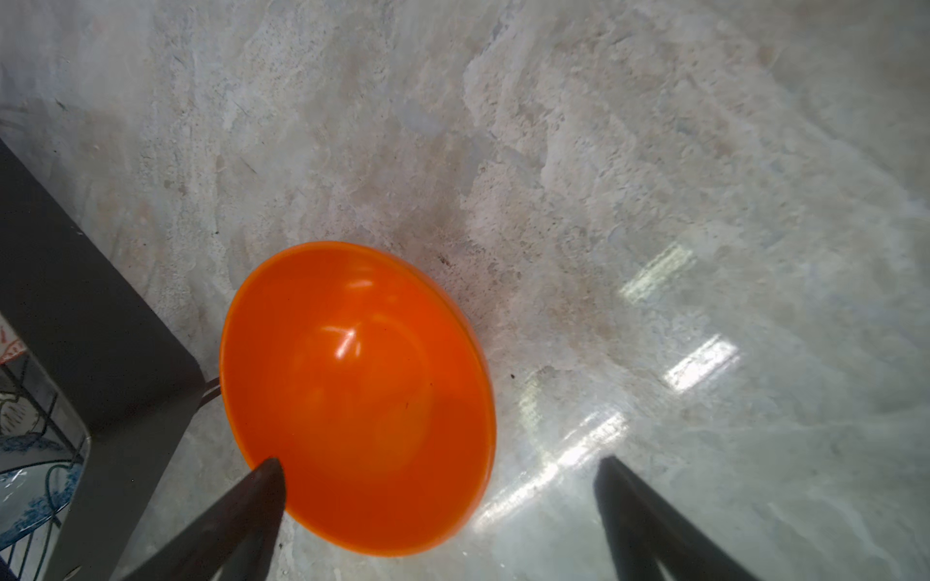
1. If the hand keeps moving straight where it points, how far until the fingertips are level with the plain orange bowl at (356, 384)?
about 61 millimetres
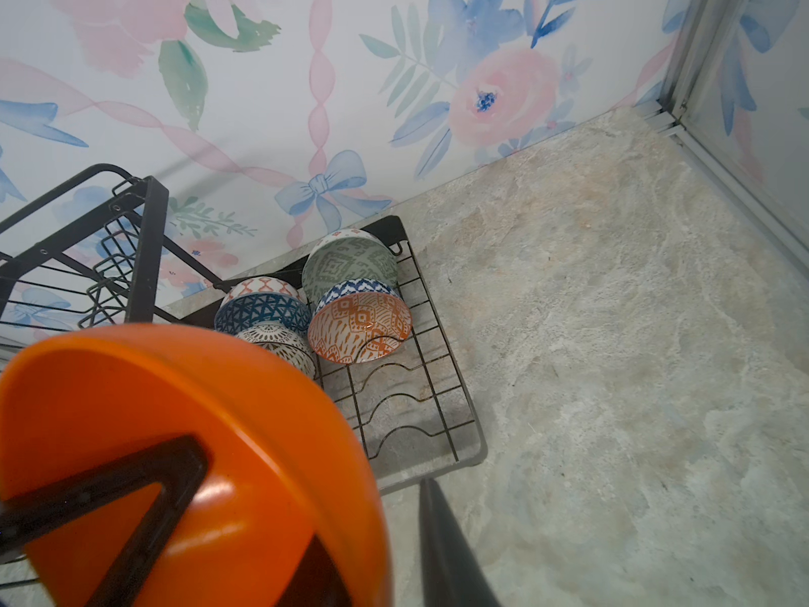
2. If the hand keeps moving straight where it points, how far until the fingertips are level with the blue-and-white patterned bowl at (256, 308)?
about 298 millimetres
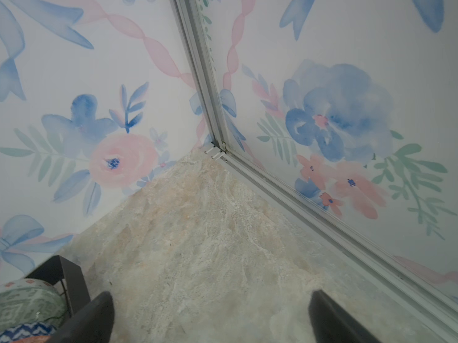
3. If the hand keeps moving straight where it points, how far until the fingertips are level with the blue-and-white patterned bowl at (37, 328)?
about 105 millimetres
